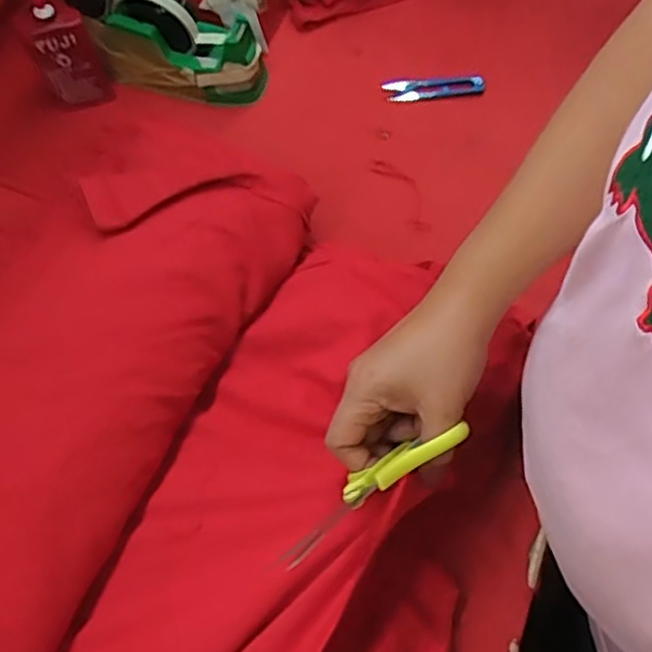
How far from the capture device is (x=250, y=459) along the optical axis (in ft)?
1.636

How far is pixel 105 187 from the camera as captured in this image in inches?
22.10

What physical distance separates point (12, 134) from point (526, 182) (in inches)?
20.45

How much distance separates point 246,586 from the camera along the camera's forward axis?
45.2 cm

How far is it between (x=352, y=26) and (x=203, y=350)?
17.92 inches

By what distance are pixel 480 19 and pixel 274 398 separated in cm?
57.3

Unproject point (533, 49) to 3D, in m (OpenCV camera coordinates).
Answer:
(0.271, -0.359, 0.878)

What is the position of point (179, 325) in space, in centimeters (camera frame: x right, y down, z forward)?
(-10.6, 0.0, 50.1)

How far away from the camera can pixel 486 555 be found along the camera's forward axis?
1.682 feet

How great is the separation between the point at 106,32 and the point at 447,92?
1.120ft

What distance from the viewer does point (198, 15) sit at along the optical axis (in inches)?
27.65

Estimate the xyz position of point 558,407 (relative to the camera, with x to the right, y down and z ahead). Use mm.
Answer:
(131, 46, 370)

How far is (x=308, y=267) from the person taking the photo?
0.572m

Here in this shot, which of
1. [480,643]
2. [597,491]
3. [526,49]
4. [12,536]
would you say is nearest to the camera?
[597,491]

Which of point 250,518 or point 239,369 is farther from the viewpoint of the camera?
point 239,369

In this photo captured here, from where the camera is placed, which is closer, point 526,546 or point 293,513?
point 293,513

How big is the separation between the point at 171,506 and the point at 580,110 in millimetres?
384

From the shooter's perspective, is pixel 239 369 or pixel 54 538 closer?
pixel 54 538

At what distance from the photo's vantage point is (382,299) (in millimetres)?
541

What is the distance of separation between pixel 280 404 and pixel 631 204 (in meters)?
0.323

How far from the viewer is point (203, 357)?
0.512 metres

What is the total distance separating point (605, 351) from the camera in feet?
0.961

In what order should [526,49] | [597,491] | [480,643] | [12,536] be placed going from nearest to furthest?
[597,491] < [12,536] < [480,643] < [526,49]
